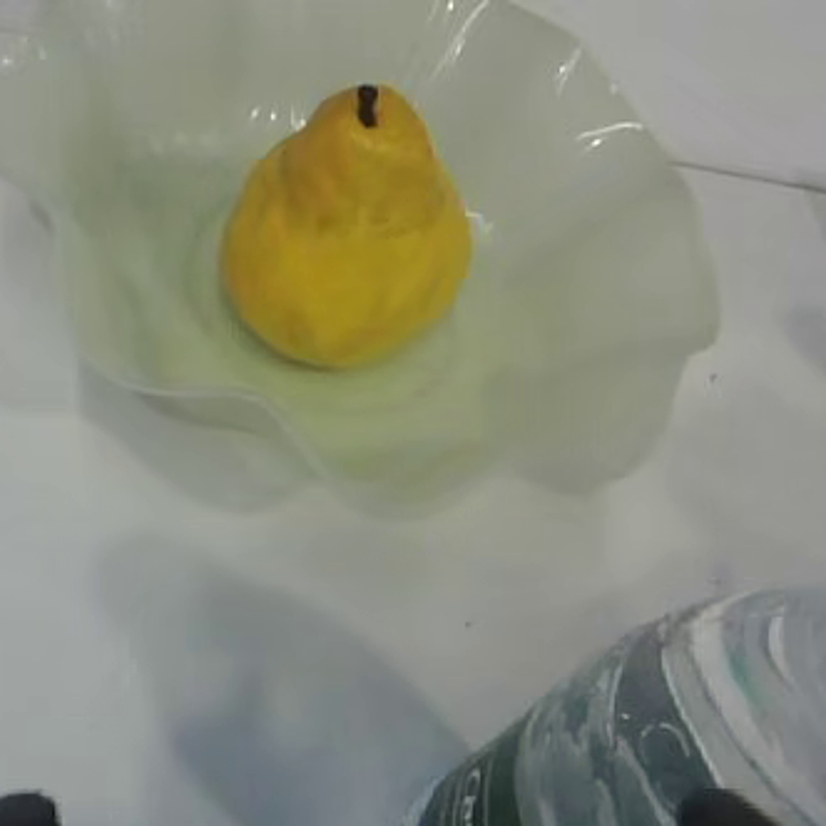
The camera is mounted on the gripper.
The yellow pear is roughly 6.9 centimeters across.
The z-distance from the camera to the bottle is 18.4 centimeters.
